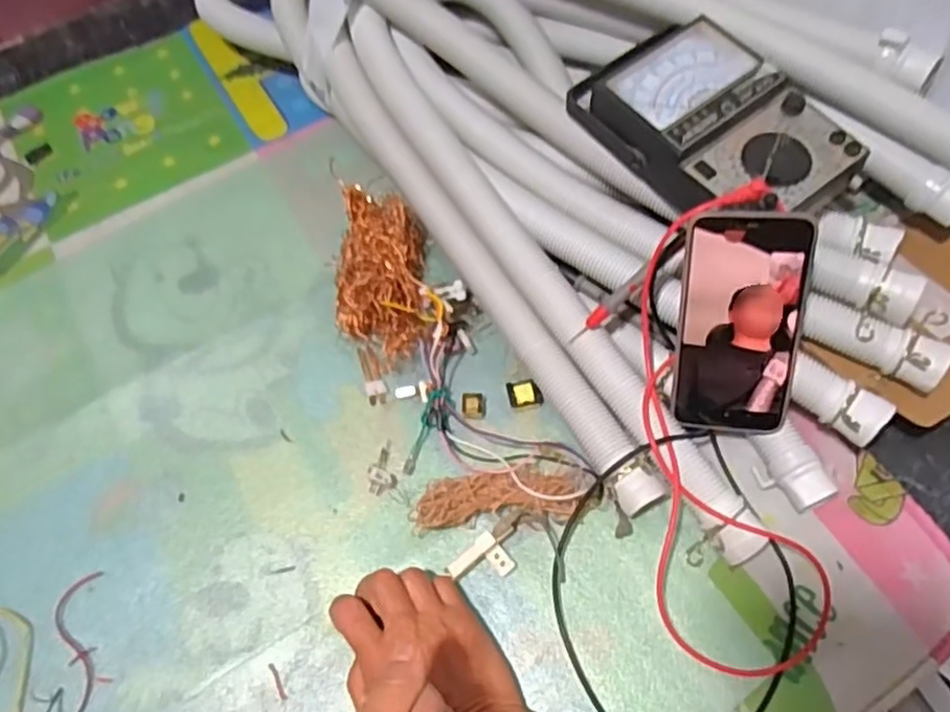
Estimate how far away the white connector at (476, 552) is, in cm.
47.5
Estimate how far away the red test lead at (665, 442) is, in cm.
47.5
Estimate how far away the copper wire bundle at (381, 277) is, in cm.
56.8
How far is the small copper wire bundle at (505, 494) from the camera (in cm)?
49.2
